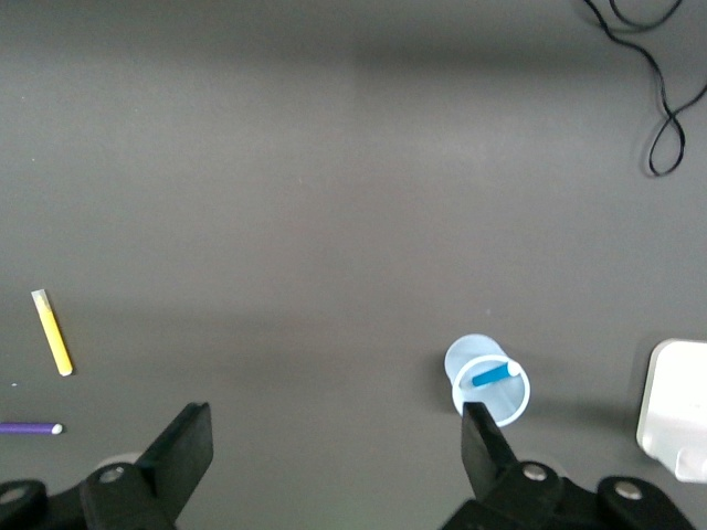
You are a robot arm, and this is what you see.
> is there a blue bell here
no
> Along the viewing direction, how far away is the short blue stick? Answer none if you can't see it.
52.6 centimetres
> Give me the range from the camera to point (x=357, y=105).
55.4 centimetres
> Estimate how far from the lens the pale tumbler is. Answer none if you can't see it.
53.2 centimetres
